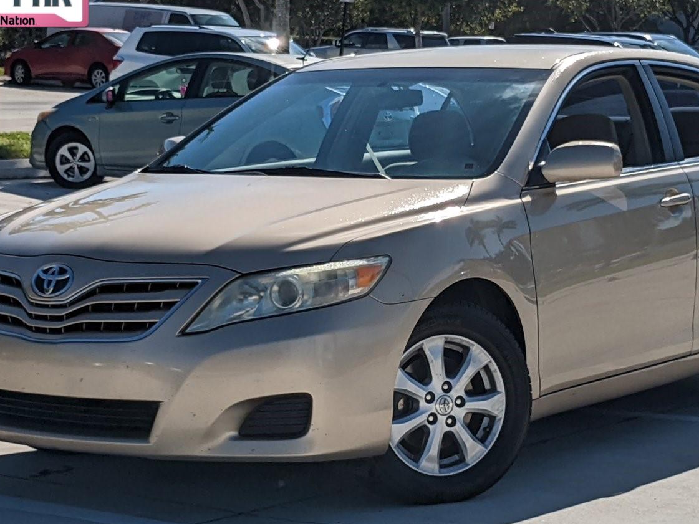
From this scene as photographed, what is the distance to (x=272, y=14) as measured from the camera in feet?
208

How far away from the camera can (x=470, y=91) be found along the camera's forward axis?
6.50 meters

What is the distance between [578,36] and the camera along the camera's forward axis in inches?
891

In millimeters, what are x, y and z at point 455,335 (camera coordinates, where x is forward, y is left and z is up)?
(5589, -386, -268)

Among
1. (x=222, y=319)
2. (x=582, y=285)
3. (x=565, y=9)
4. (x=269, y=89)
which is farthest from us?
(x=565, y=9)

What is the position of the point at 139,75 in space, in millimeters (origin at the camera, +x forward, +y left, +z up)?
(16929, 2286, 2035)

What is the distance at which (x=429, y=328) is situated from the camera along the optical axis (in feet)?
18.0

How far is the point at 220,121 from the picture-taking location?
7.11 meters

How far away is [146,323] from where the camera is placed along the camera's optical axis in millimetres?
5238

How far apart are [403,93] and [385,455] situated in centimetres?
183

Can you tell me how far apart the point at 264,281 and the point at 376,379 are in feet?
1.71

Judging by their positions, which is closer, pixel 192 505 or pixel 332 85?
pixel 192 505

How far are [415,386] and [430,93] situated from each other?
1569 mm

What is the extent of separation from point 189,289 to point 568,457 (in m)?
2.09

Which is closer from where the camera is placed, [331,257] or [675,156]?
[331,257]

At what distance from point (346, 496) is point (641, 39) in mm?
26864

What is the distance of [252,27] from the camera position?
67.1 m

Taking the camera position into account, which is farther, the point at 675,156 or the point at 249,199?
the point at 675,156

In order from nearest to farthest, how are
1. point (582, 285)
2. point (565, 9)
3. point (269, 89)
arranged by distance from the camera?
point (582, 285) → point (269, 89) → point (565, 9)

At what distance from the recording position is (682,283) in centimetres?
664

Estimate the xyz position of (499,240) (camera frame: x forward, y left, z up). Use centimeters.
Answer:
(581, -57, 8)

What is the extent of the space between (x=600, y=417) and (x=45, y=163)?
11585mm

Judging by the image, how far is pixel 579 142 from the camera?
20.1 feet
